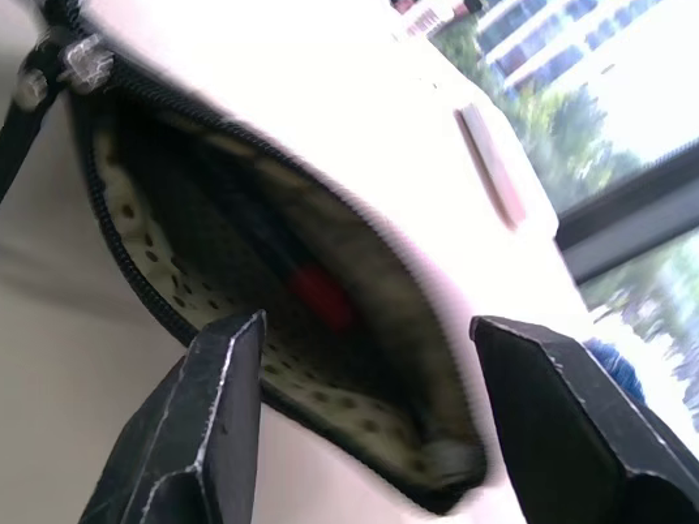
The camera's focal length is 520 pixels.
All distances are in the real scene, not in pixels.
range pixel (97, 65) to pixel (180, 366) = 0.077 m
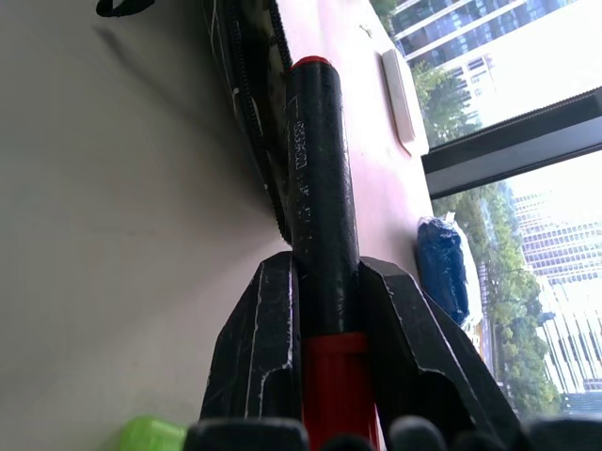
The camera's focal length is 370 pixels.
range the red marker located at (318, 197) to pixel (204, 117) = 0.117 m
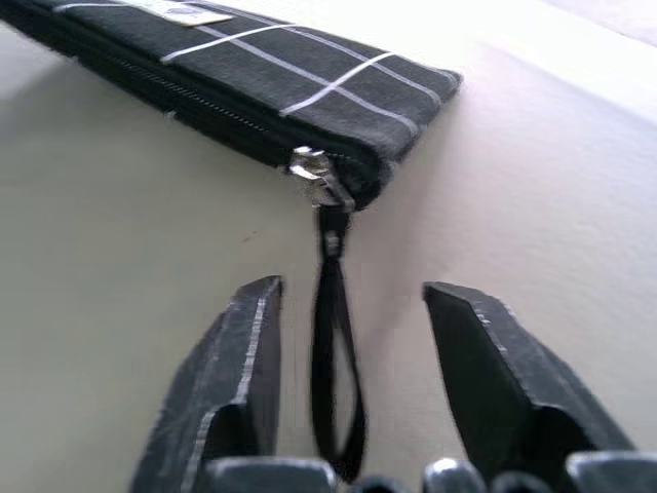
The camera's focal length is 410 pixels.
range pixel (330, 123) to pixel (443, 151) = 0.084 m
